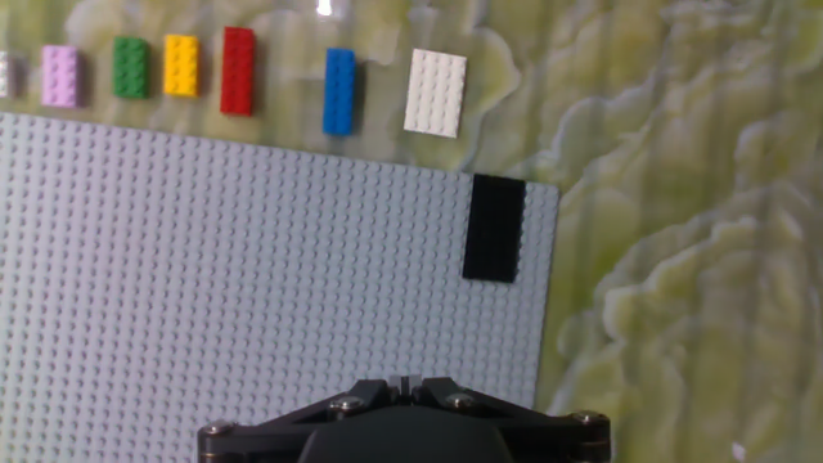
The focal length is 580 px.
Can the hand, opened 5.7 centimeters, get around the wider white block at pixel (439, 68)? yep
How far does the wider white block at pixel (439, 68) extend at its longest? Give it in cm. 4.8 centimeters
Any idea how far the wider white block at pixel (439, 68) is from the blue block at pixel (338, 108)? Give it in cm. 6.5 centimeters
